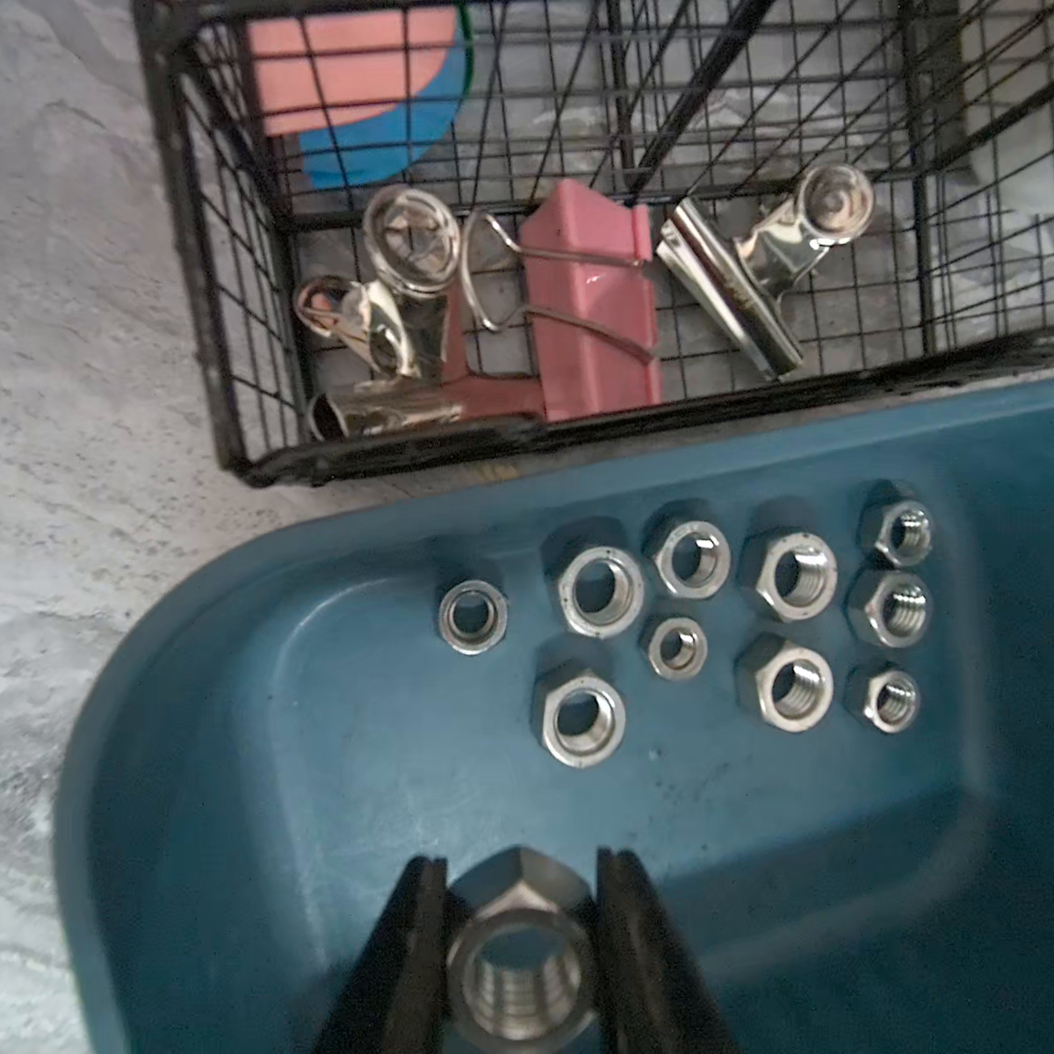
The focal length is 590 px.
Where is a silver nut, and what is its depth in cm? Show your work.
Pixel: (784, 682)
Edge pixels: (737, 667), (830, 702)
Size in pixels = sqrt((830 - 737)^2 + (702 - 667)^2) = 99 px
True size: about 2.8 cm
Distance = focal length * true size / size in pixels = 590 * 2.8 / 99 = 16.7 cm
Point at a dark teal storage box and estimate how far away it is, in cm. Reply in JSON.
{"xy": [989, 880], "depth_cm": 18.5}
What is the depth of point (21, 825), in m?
0.148
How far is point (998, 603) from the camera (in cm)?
16.8
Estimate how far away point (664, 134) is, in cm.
12.8
